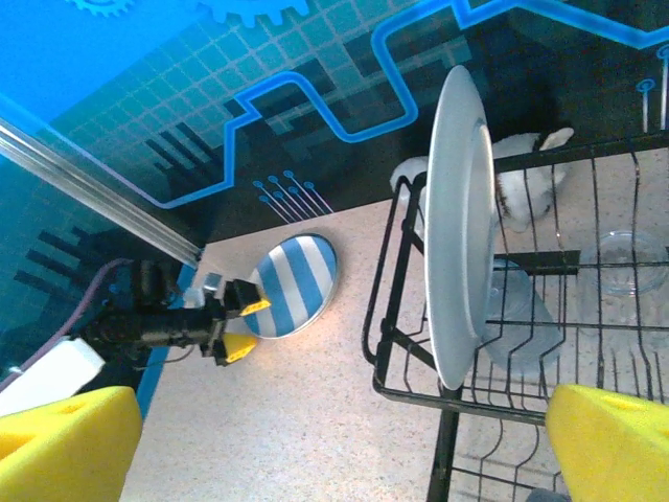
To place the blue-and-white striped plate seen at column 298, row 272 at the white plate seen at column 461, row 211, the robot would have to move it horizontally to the right in the image.
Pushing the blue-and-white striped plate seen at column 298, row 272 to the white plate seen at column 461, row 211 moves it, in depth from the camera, closer
